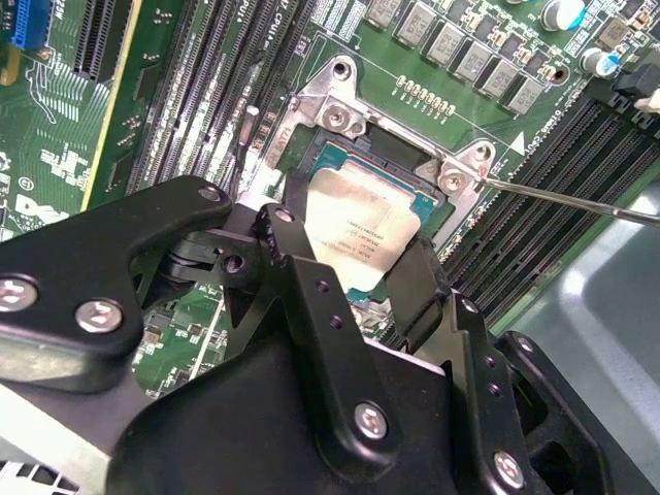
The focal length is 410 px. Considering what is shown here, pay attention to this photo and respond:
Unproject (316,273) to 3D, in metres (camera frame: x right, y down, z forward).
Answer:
(-0.003, 0.006, 0.089)

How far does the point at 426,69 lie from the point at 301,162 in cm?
5.1

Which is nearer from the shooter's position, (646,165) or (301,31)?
(301,31)

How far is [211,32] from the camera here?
0.404 ft

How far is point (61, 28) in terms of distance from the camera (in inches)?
4.84

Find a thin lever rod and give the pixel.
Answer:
(567, 200)

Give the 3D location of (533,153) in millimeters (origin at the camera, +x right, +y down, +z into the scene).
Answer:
(73, -33, 145)

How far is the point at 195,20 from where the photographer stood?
0.397 feet

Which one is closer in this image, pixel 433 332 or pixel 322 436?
pixel 322 436

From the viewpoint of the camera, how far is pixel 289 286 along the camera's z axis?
0.086m

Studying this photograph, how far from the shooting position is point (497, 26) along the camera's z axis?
12.3 centimetres

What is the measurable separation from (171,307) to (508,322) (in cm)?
15.1

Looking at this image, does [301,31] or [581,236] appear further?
[581,236]

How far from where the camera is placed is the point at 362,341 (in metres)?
0.077

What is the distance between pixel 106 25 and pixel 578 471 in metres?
0.163

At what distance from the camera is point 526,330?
0.177 m

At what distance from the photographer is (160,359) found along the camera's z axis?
0.197 meters

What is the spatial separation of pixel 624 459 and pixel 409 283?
72 mm
